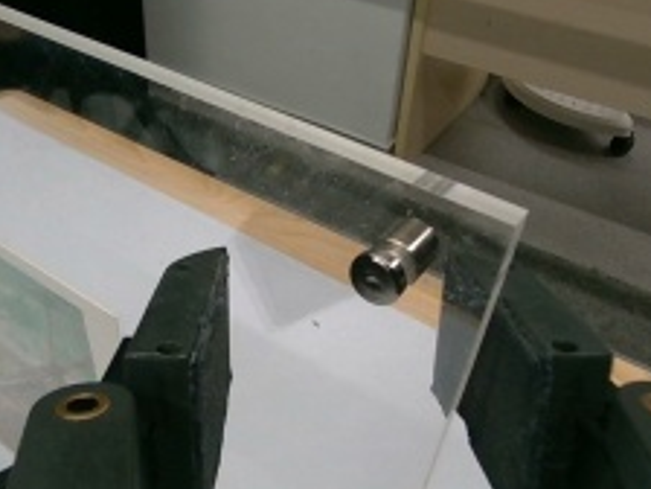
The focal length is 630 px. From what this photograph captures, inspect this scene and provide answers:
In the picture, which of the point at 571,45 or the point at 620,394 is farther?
the point at 571,45

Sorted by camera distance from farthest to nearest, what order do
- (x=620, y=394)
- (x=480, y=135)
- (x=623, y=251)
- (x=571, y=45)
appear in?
(x=480, y=135), (x=623, y=251), (x=571, y=45), (x=620, y=394)

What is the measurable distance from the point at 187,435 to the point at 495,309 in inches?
1.68

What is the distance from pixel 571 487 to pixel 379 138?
150.9cm

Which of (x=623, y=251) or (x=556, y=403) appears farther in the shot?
(x=623, y=251)

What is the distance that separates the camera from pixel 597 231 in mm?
1462

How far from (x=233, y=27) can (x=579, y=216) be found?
95.9 centimetres

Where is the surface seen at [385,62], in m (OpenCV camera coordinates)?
(0.131, -0.406, 1.433)

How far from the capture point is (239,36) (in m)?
1.613

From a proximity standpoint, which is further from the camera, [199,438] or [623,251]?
[623,251]

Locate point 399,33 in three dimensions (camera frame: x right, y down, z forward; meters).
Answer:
(0.156, -0.451, 1.376)

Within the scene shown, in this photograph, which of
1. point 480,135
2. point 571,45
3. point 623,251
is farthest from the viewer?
point 480,135

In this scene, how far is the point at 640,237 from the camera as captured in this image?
1.452 meters

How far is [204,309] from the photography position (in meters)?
0.082

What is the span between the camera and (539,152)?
1.704 m

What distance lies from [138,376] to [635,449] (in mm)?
54

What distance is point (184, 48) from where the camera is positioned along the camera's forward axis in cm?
173.9

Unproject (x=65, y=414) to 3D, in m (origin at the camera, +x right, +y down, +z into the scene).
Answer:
(-0.028, 0.018, 0.065)

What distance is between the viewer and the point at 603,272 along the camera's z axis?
4.446 feet

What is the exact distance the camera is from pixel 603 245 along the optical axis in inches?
55.96

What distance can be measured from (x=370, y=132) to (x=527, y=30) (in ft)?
1.435

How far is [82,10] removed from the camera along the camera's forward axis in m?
1.210
